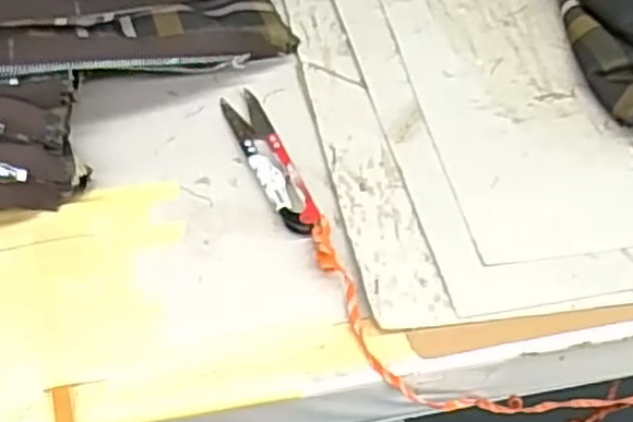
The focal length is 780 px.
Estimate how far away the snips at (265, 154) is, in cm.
43.0
